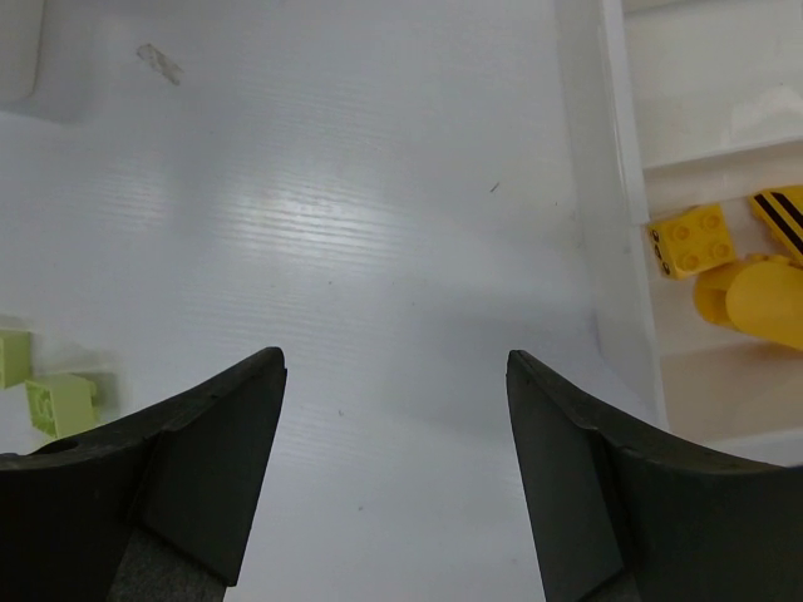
Nudging the light green lego at (15, 341) sideways with fingers on its left side in the camera's view: toward the gripper or away from the gripper?
(1) away from the gripper (2) toward the gripper
Answer: 2
Which side of the yellow lego at (693, 243), left or right, should a spoon go if it must sit between the yellow lego at (693, 243) and the light green lego at (15, 341) in the picture?
(1) right (2) left
Answer: 2
